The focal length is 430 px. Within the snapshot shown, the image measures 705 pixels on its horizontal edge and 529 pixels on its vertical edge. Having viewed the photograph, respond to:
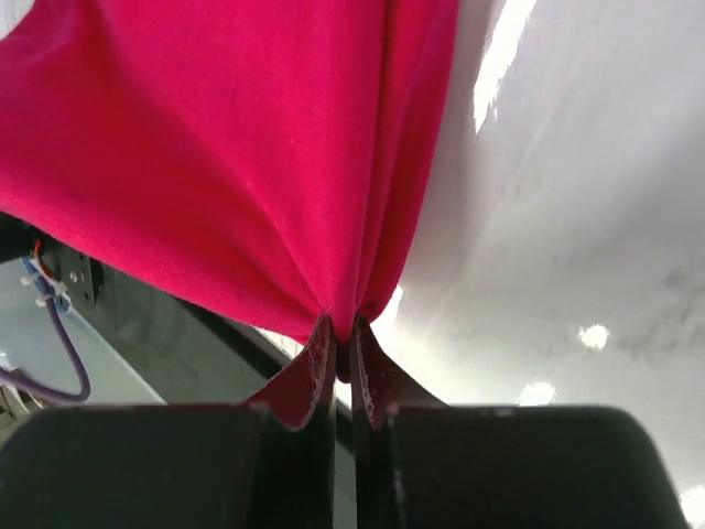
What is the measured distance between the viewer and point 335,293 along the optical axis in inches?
5.05

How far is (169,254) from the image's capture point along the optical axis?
0.160 metres

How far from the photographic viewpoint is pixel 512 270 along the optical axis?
13.6cm

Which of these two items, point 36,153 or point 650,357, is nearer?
point 650,357

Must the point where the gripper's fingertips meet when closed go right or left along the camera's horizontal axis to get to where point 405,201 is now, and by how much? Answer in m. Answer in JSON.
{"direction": "right", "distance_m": 0.018}

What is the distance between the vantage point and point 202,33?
0.151m

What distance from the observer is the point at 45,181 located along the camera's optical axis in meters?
0.165

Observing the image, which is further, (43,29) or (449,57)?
(43,29)

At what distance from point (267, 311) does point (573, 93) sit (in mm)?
115

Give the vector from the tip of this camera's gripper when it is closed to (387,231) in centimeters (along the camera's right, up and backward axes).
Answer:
(1.3, 3.1, 2.0)

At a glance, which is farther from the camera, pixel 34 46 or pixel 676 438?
pixel 34 46

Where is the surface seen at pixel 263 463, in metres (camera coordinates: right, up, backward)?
(-0.007, -0.017, -0.036)

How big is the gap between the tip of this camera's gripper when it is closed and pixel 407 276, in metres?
0.031

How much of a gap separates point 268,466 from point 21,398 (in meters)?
0.848

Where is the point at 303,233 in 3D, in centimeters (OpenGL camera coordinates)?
(-1.5, 1.0, -13.6)

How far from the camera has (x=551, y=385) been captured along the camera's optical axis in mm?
143

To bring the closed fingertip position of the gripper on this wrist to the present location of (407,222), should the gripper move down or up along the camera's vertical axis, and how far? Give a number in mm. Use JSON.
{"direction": "up", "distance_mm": 34}

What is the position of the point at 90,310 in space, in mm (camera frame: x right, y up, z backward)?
(-215, -37, -354)

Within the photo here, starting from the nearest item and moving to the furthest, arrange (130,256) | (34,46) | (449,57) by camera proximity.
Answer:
(449,57)
(130,256)
(34,46)

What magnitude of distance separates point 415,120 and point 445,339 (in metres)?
0.083

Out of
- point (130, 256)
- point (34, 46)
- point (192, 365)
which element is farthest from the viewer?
point (192, 365)

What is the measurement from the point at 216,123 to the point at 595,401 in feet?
0.523

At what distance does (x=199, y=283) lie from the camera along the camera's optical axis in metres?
0.159

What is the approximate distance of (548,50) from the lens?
0.354 ft

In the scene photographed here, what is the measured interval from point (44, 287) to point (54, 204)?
310mm

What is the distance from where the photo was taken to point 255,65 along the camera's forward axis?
5.46 inches

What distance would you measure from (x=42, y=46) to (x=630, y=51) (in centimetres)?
22.5
